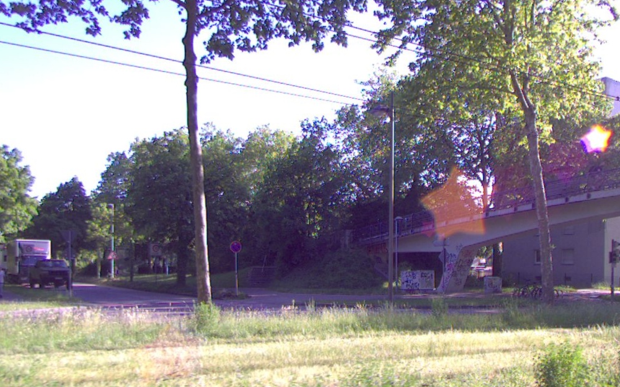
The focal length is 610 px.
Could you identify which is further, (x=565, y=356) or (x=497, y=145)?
(x=497, y=145)

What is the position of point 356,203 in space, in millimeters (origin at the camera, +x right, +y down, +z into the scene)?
(4219, 897, 54507)

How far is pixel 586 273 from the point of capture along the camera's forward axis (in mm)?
54358

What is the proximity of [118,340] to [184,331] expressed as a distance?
132 cm

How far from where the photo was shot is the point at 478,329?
43.5ft

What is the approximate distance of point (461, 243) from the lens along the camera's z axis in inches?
1537

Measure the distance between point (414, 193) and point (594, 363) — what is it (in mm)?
44943

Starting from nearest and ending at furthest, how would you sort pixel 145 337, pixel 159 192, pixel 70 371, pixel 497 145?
pixel 70 371, pixel 145 337, pixel 159 192, pixel 497 145

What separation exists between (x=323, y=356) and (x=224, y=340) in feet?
8.15

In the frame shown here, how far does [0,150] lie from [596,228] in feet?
157

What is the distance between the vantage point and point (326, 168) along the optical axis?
153 ft

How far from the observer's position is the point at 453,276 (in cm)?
4004

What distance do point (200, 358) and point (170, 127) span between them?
35.1 meters

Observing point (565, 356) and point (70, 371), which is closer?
point (565, 356)

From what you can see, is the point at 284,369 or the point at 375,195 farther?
the point at 375,195

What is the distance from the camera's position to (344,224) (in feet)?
177

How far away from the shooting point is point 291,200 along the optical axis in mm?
45256

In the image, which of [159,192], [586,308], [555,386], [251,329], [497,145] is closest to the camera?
[555,386]

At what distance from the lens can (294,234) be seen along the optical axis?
4697 centimetres

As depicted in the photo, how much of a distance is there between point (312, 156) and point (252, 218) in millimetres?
6246

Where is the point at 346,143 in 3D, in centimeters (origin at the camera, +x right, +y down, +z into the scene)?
(340, -426, 5530)

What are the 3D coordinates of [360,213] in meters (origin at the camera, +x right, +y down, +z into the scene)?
(4.45, 1.70, 53.30)

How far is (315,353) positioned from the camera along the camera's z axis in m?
9.14
